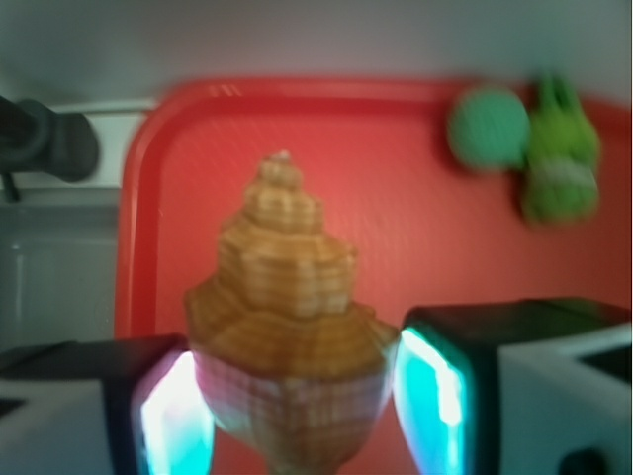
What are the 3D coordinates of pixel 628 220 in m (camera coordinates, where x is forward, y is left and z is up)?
(0.185, -0.208, 0.014)

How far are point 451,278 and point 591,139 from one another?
3.94 inches

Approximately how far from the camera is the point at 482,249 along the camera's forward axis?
18.5 cm

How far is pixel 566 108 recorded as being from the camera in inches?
6.27

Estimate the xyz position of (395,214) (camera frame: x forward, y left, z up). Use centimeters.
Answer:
(18.7, -5.4, 1.6)

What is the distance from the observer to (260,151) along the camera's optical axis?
0.620ft

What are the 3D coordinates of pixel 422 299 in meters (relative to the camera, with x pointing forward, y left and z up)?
(0.184, -0.069, -0.032)

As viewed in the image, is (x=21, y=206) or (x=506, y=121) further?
(x=21, y=206)

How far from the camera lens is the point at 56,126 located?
18.1 centimetres

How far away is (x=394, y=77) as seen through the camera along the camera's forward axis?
182 millimetres

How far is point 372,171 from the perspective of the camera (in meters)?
0.188

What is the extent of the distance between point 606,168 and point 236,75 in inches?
9.23

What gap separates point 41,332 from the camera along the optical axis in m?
0.190

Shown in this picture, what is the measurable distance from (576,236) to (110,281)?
281 mm

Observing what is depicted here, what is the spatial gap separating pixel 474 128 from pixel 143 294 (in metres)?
0.196

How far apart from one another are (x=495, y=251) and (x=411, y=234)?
0.050 meters

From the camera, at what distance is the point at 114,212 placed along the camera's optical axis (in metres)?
0.193

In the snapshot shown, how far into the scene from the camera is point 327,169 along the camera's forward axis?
0.618 feet

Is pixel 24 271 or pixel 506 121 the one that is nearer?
pixel 506 121

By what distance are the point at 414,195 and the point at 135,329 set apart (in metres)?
0.174
